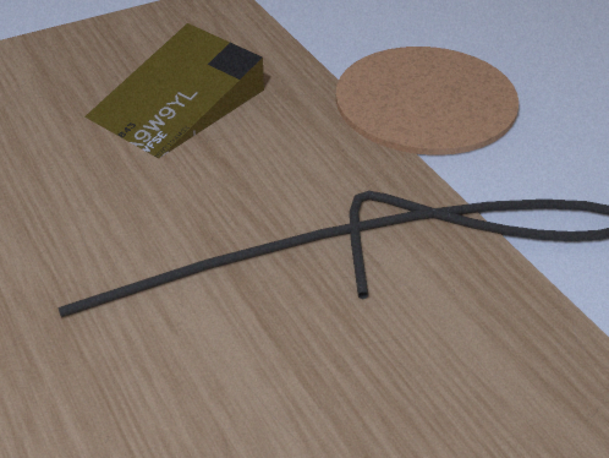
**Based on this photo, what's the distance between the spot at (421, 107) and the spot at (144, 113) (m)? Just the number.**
0.15

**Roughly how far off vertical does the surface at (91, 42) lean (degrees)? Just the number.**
90

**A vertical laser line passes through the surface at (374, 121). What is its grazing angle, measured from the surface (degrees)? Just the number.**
90

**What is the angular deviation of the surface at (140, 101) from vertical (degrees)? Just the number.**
75

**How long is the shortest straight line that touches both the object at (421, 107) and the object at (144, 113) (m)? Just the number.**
0.04

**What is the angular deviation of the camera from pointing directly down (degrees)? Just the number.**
48

